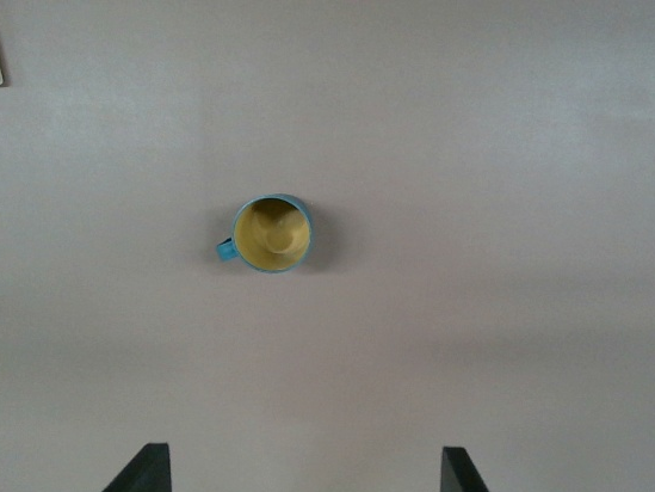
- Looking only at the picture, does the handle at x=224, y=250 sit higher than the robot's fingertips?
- Yes.
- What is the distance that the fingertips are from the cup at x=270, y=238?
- Distance is 433 mm.
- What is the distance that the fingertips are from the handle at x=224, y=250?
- Distance is 366 mm.
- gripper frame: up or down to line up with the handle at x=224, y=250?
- It's up.
